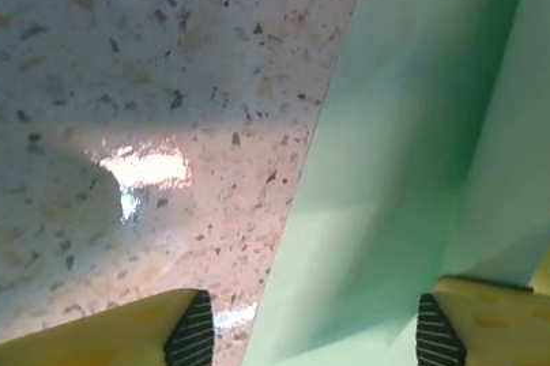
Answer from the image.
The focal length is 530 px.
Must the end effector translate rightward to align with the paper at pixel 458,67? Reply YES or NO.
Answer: YES
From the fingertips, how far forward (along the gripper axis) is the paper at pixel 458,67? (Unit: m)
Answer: 0.072
